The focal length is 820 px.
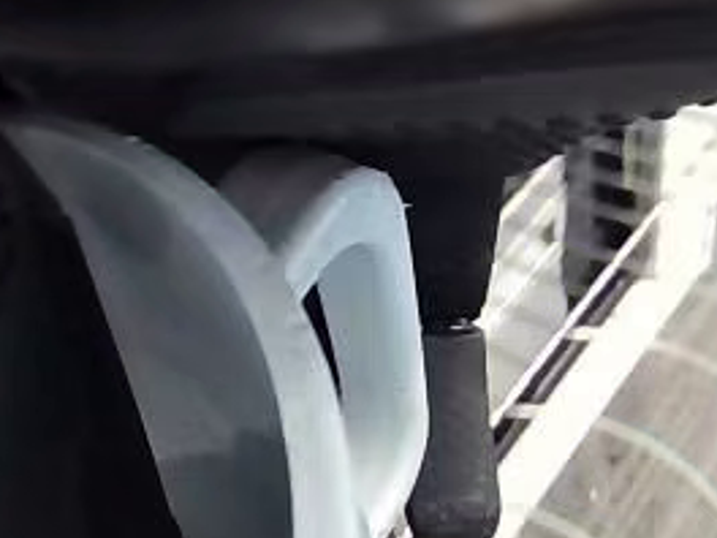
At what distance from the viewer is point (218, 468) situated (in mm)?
76

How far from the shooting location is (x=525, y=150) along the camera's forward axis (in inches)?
4.34

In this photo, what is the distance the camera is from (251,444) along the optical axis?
0.08 meters

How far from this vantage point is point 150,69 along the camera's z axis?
67 millimetres

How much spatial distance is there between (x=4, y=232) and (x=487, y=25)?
0.04 m

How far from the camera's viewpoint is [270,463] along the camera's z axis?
76mm

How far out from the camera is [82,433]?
63 millimetres

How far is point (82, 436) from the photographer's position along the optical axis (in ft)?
0.21

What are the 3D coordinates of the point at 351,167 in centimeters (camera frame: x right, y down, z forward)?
(-0.1, -1.3, 10.3)

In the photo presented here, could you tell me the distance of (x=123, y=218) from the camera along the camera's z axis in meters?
0.07

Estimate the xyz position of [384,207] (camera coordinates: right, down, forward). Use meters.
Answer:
(0.003, -0.008, 0.109)

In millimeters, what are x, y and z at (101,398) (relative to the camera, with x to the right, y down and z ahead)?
(-21, 10, 66)

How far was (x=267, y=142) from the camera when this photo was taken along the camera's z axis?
3.83 inches
